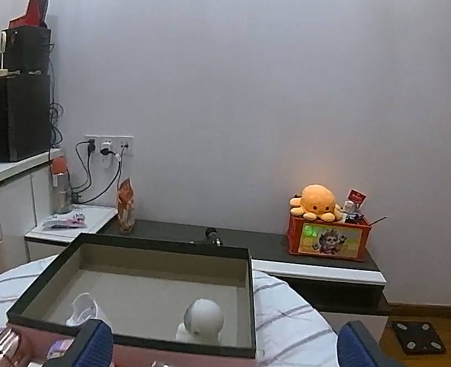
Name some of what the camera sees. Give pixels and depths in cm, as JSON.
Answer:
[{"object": "low dark cabinet", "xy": [281, 252], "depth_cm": 136.4}, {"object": "rose-gold cup", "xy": [5, 350], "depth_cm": 27.3}]

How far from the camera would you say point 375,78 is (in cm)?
136.3

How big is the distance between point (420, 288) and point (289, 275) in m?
0.915

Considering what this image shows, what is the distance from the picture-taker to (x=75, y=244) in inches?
19.70

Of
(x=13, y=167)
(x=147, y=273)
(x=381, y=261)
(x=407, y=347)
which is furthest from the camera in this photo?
(x=381, y=261)

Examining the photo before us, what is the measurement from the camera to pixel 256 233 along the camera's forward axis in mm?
1529

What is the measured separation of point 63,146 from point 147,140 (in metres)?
0.441

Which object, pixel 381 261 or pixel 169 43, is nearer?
pixel 169 43

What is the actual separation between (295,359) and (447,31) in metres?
1.628

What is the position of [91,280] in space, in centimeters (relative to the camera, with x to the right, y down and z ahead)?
(-20.8, 14.5, 48.7)

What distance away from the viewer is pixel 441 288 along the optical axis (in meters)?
1.553

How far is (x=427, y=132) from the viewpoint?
4.562ft

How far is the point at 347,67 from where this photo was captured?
1364 millimetres

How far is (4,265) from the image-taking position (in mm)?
1121

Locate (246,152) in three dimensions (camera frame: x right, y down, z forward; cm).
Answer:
(9.2, -13.7, 149.0)

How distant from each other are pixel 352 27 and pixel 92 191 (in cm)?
140.9

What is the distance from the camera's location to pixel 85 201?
5.206ft

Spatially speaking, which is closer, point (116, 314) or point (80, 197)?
point (116, 314)
